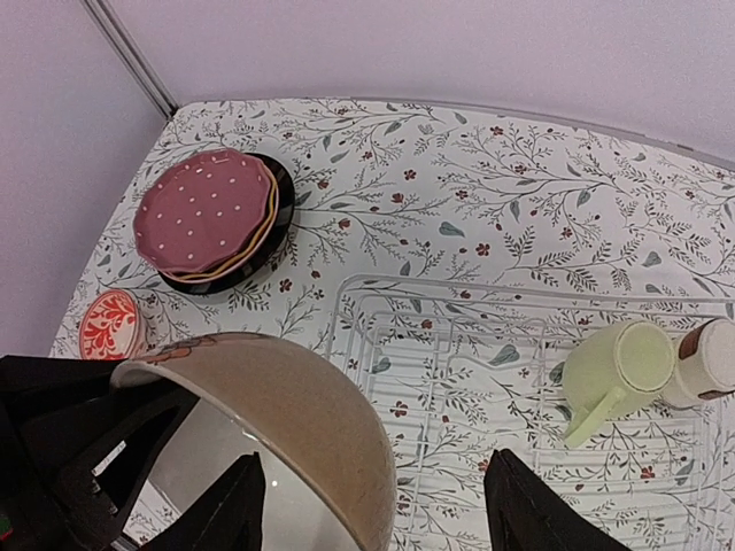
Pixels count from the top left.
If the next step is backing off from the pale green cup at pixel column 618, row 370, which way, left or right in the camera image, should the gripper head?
Left.
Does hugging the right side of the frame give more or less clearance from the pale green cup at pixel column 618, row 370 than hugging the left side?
Less.
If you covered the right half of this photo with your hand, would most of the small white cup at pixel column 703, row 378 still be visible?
No.
